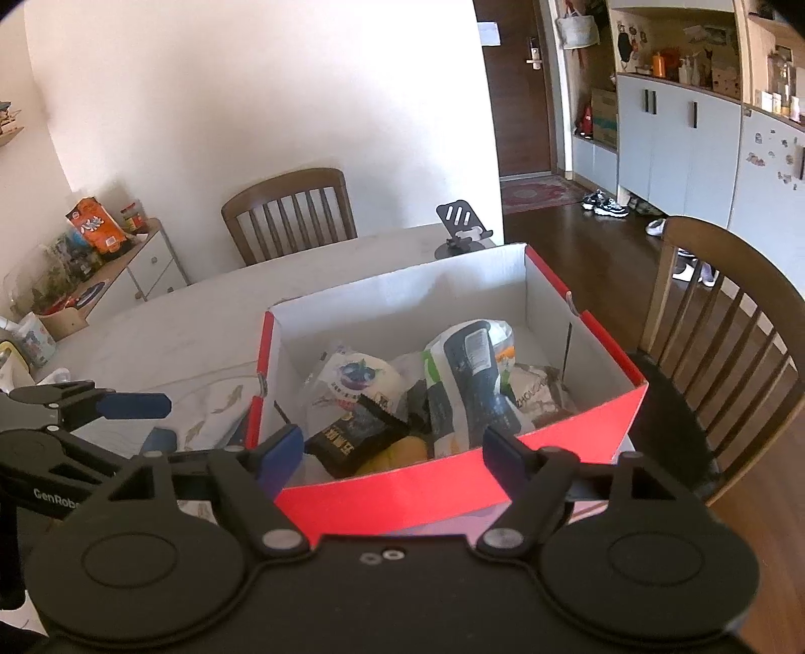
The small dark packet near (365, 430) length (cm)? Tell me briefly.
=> Looks like 6.3 cm.
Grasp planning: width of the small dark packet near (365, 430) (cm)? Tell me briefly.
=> Just about 3.8 cm.
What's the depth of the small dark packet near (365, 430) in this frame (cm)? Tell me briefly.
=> The small dark packet near (365, 430) sits about 27.0 cm away.
